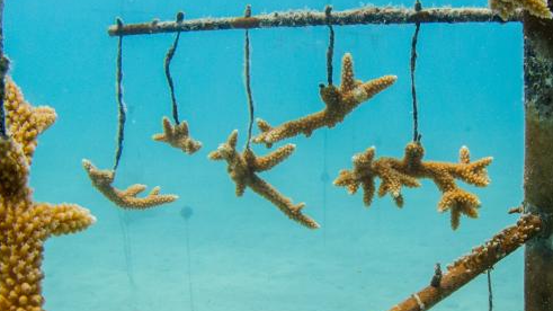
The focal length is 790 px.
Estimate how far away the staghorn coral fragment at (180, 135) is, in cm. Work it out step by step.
Endpoints: (156, 132), (200, 150)
Real size ≈ 27.9 cm
Apparent size = sqrt((200 - 156)^2 + (150 - 132)^2) = 48 px
Depth = focal length * real size / apparent size = 790 * 27.9 / 48 = 459.2 cm
